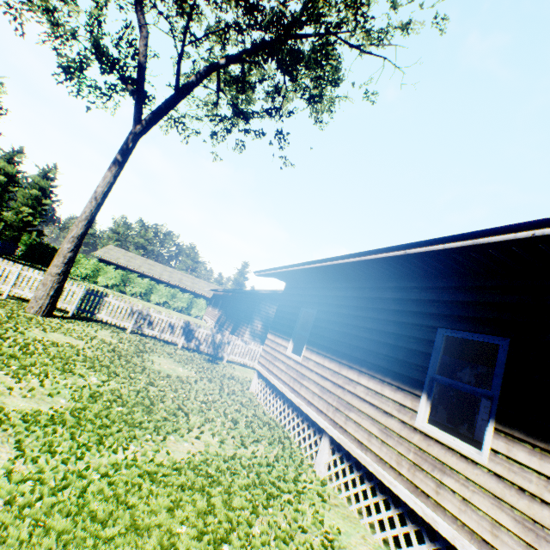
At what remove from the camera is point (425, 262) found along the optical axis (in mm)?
4570

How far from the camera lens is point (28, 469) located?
3307 millimetres

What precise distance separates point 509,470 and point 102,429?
225 inches

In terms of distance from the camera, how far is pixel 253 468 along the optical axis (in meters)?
5.09

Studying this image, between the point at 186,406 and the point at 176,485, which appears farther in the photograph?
the point at 186,406

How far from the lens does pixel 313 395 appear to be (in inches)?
271

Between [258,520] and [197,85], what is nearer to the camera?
[258,520]

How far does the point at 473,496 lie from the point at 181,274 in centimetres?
4535

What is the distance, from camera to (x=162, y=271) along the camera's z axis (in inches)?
1666

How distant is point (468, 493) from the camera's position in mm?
3410

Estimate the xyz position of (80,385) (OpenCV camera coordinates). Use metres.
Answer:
(-4.12, 2.34, 5.82)

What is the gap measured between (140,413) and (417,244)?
5960mm

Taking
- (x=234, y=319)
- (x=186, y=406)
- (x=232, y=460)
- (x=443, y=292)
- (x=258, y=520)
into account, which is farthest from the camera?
(x=234, y=319)

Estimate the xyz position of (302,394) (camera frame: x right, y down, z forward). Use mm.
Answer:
(723, 3178, 7344)

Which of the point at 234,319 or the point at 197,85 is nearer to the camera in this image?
the point at 197,85

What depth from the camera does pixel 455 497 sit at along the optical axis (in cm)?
351

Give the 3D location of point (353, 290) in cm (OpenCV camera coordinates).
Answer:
(202, 39, 707)

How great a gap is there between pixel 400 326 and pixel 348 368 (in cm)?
158

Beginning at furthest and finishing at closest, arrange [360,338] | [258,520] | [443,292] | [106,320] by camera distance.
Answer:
1. [106,320]
2. [360,338]
3. [443,292]
4. [258,520]

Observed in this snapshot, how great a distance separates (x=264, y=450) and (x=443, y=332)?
4387 millimetres

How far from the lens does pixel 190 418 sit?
611cm

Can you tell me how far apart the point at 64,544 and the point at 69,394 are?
351 centimetres

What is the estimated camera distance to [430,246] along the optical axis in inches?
150
